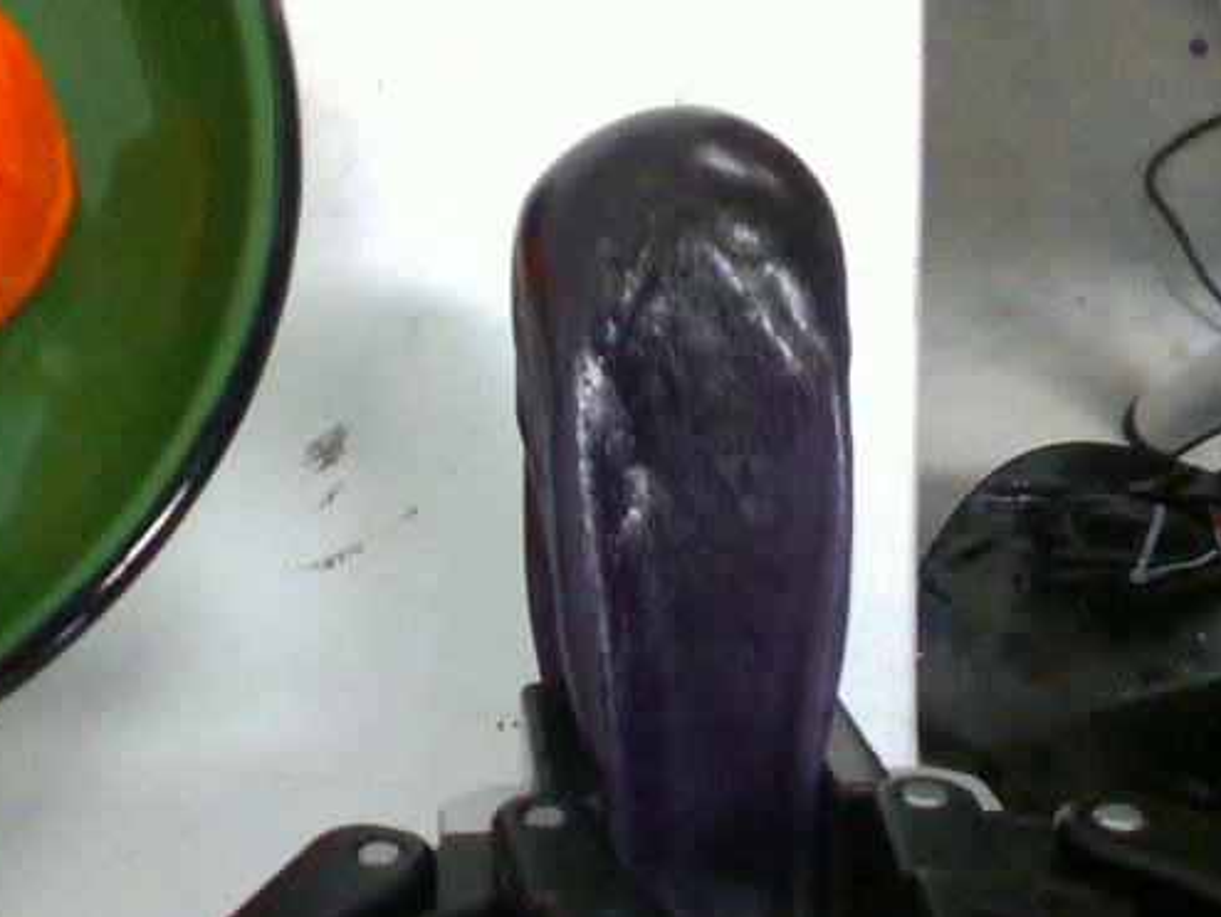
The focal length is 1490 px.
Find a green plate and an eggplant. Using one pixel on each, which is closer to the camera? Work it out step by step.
Green plate: at (16, 668), depth ≈ 22.8 cm
Eggplant: at (700, 542), depth ≈ 16.2 cm
Comparison: 16.2 < 22.8
Answer: eggplant
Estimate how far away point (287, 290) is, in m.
0.27
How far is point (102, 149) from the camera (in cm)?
27.0
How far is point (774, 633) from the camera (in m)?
0.16
